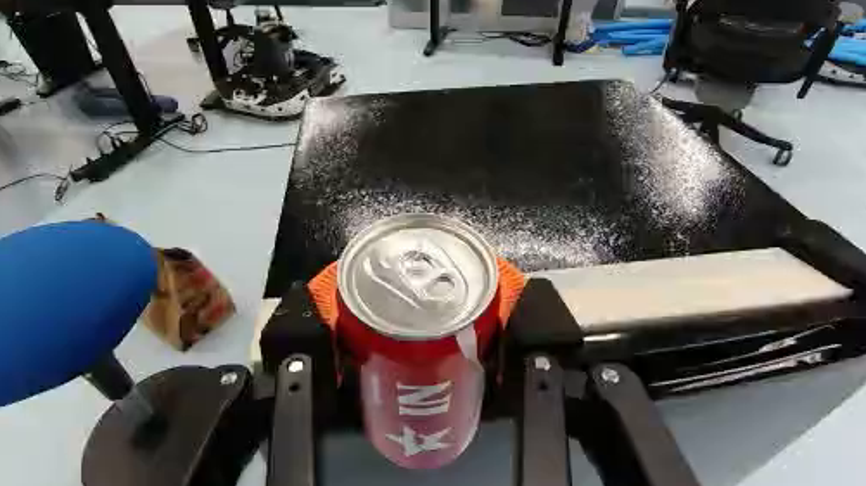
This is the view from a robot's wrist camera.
How about the can at (417, 272), does it exceed 9 cm across? Write 1 for yes and 0 for no.
=> 0
